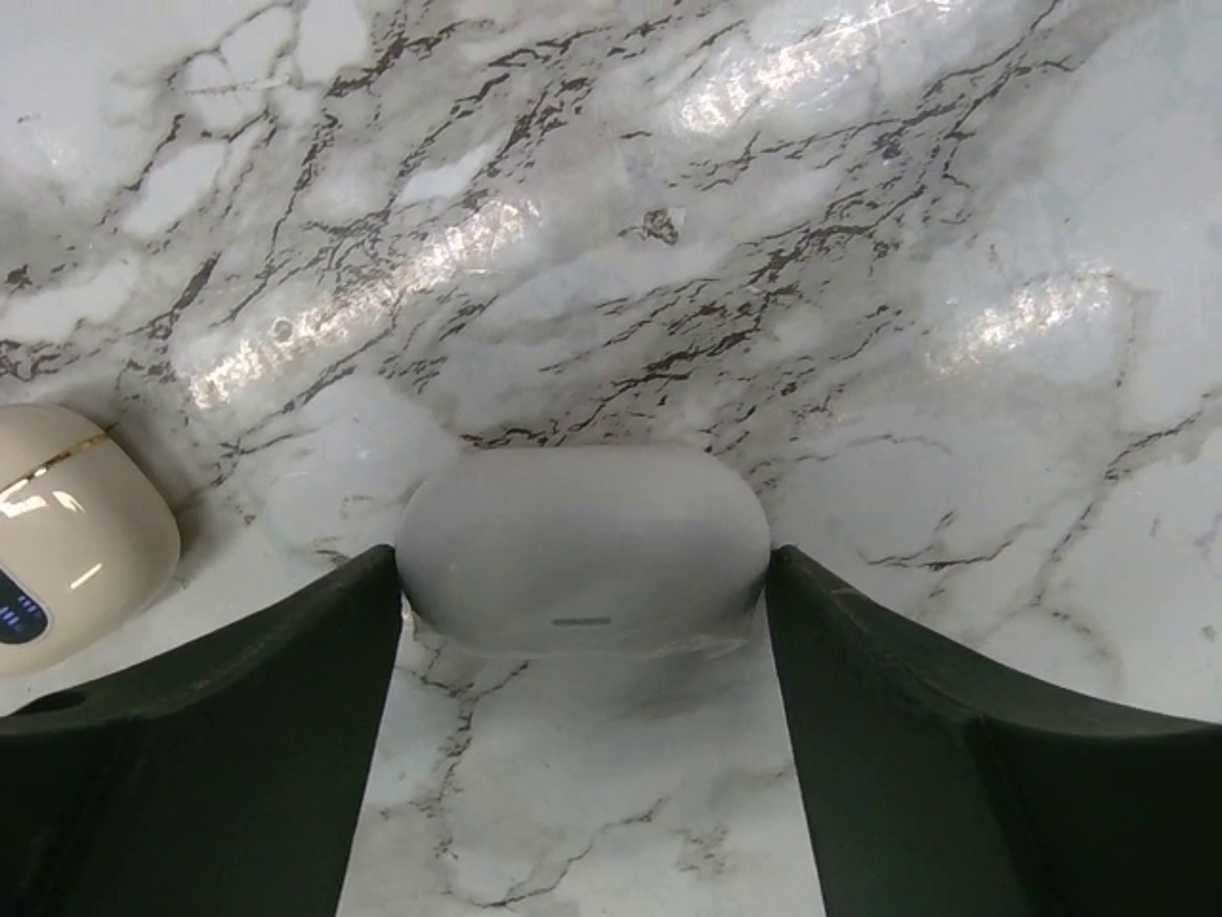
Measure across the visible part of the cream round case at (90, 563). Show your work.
True size ≈ 4.1 cm
Edges: (90, 421), (90, 642)
Apparent size = 642 − 421 = 221 px
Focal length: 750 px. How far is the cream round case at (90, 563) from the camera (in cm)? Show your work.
Depth = focal length × true size ÷ apparent size = 750 × 4.1 ÷ 221 = 13.9 cm
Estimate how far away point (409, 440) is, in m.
0.145
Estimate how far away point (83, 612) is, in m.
0.134
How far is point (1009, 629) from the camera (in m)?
0.157
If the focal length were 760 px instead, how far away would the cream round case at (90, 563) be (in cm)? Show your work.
Depth = focal length × true size ÷ apparent size = 760 × 4.1 ÷ 221 = 14.1 cm
